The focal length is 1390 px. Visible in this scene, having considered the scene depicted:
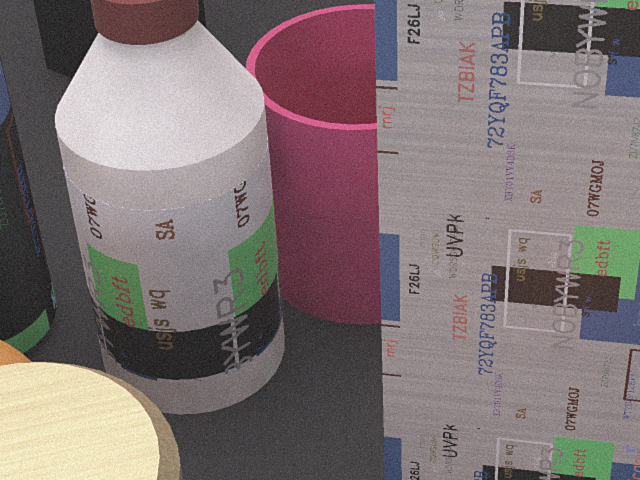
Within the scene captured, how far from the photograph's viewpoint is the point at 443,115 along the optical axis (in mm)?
286

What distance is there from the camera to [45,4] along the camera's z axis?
59.8cm

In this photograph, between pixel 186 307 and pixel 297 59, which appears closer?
pixel 186 307

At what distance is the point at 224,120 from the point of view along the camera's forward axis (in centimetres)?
40.0

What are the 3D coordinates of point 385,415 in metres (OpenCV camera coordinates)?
(0.016, 0.044, 0.347)

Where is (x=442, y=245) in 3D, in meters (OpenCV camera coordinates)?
(0.027, 0.001, 0.308)

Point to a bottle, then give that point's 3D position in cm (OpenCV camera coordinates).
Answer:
(173,207), at (-4.3, -0.9, 40.4)

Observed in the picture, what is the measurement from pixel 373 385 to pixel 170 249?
9.3cm

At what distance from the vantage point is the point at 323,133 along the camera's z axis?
1.437 feet

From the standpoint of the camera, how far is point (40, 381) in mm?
319

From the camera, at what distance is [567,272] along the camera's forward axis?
306 mm

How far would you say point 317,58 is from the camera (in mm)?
500

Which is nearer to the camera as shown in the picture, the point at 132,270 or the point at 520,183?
the point at 520,183

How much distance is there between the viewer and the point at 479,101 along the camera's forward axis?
0.282 meters

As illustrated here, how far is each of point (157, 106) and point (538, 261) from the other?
13.5cm

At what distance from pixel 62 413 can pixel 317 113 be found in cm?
22.8

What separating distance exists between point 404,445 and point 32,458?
9.8 centimetres

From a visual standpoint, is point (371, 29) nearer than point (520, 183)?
No
